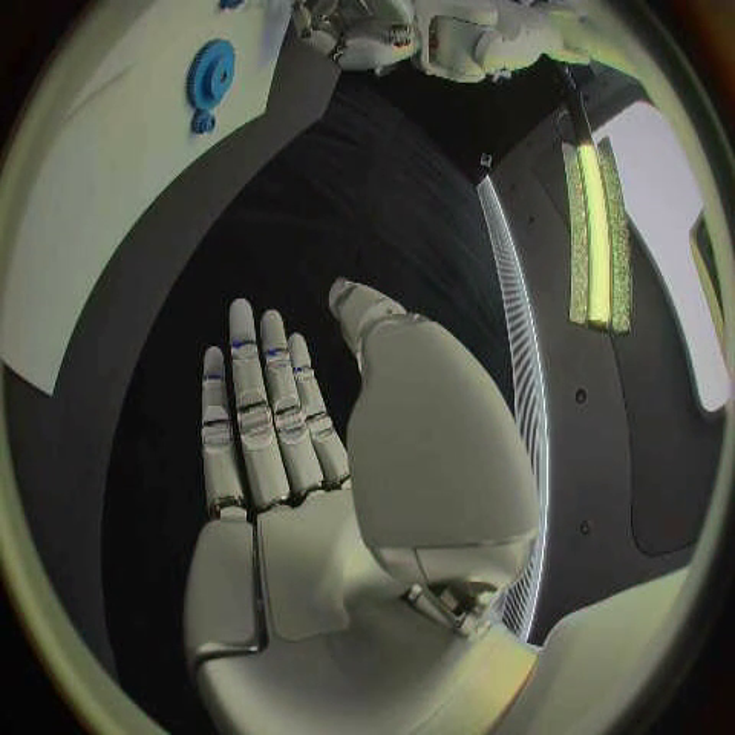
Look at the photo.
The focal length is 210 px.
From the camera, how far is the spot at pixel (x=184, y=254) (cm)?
21.1
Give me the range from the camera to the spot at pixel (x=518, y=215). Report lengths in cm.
157.5
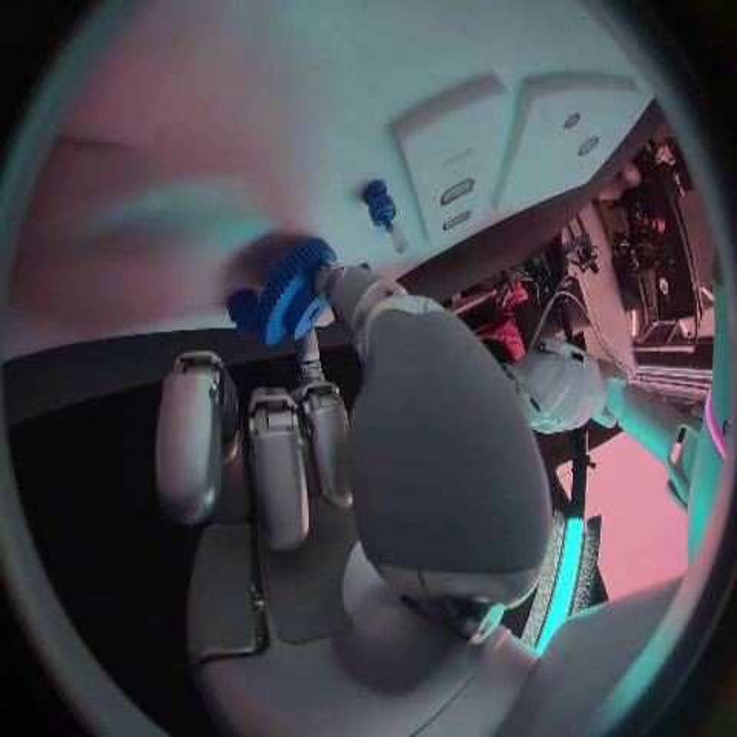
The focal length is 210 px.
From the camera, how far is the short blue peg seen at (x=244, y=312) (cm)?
12.0
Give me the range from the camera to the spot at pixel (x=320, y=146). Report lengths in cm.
6.0
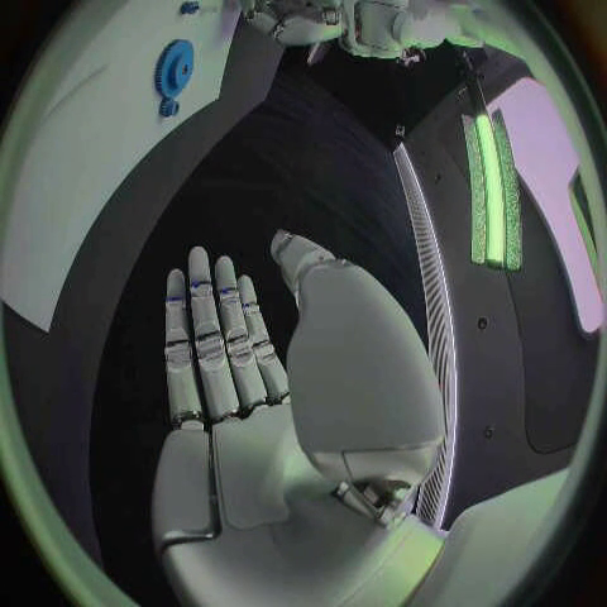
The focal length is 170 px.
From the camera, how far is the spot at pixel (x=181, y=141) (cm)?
19.5
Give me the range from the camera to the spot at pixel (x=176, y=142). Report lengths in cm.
18.4
